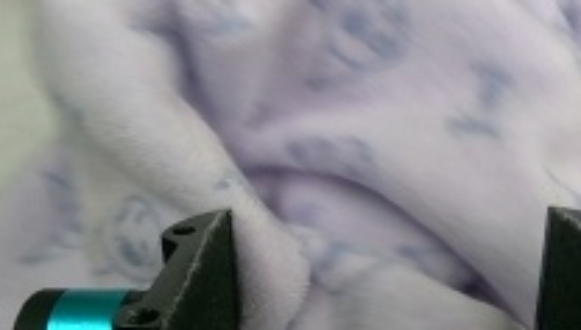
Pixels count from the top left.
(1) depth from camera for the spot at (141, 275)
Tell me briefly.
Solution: It's roughly 12.9 centimetres from the lens.
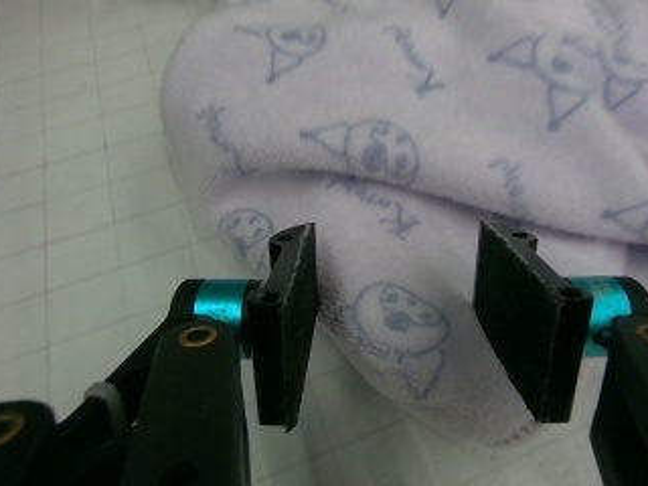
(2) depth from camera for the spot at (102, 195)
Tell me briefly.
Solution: It's roughly 16.7 centimetres from the lens.
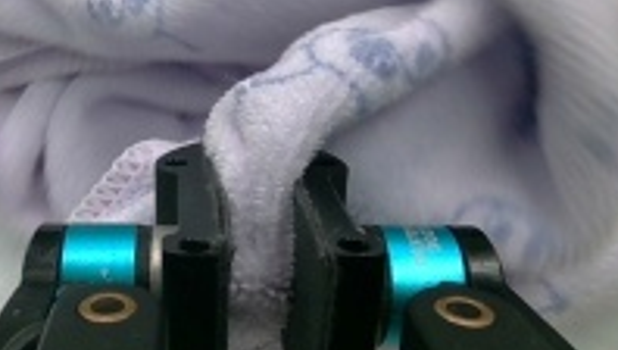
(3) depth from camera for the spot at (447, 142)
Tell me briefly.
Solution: It's roughly 11.2 centimetres from the lens.
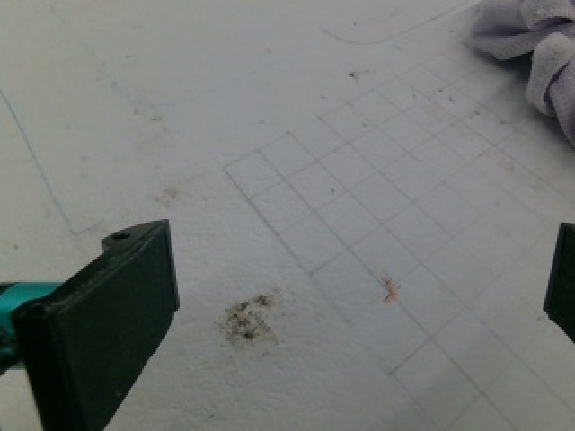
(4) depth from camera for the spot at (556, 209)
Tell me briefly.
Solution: It's roughly 16.6 centimetres from the lens.
